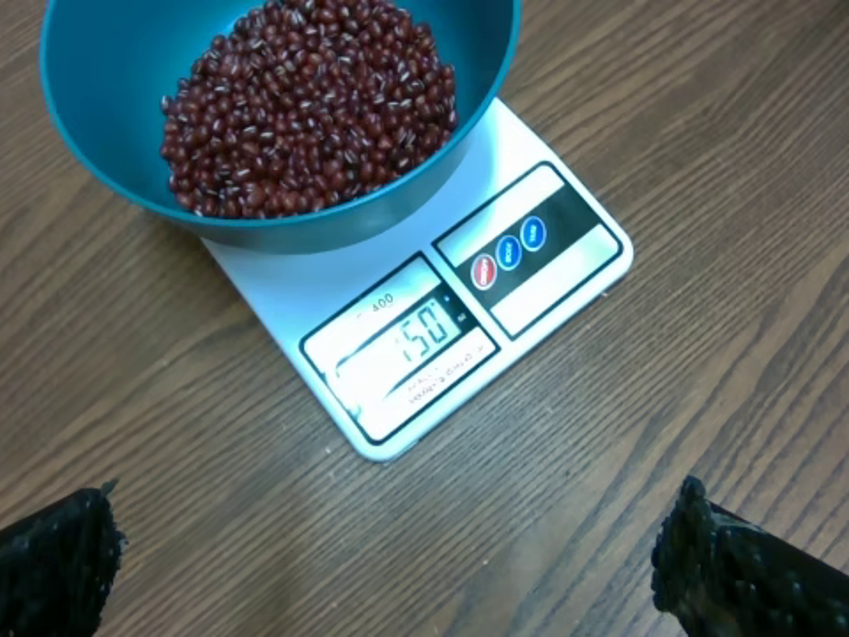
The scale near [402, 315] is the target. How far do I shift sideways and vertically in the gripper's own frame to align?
Right: 0.2 cm, down: 3.5 cm
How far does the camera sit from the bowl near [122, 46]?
23.2 cm
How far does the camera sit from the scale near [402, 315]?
24.8 cm
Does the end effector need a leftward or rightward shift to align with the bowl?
Left
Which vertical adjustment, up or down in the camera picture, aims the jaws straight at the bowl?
Up
